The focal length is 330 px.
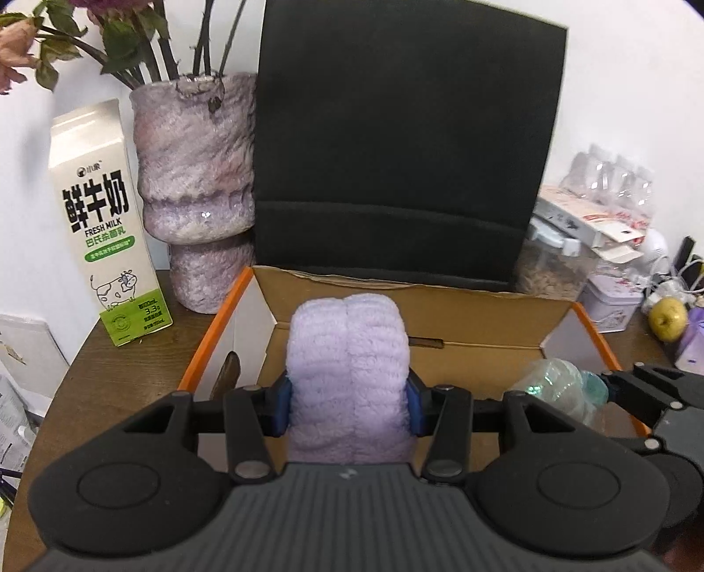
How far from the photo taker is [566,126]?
1.052ft

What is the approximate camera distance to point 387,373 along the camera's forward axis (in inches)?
4.82

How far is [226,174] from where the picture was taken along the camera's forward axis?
0.248 m

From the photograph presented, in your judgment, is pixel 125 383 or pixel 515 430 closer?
pixel 515 430

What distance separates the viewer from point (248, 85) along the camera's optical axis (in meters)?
0.217

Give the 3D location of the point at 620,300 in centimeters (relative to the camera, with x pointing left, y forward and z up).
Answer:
(-35.1, 31.8, -1.0)

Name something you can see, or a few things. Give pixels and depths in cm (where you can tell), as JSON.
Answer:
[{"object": "black paper bag", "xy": [405, 145], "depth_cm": 24.5}, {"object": "open cardboard box", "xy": [480, 315], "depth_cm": 29.4}, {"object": "apple", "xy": [668, 319]}, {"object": "fuzzy vase", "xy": [198, 185], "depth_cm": 23.8}, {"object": "milk carton", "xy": [106, 225], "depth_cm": 21.9}, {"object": "folded fluffy lilac towel", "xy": [348, 365], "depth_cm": 12.3}]

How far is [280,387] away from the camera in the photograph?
0.378 ft

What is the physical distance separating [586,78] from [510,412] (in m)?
0.455

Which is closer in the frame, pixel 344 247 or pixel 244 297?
pixel 244 297

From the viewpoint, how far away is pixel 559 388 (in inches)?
5.44

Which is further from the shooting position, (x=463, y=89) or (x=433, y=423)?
(x=463, y=89)

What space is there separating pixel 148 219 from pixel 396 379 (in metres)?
0.258

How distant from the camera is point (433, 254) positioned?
0.299 meters

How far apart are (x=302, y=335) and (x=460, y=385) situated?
0.201 metres

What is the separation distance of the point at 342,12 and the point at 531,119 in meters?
0.174

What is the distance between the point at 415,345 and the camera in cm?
31.7

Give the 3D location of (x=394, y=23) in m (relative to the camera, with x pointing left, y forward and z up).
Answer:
(-0.035, 0.187, 0.207)
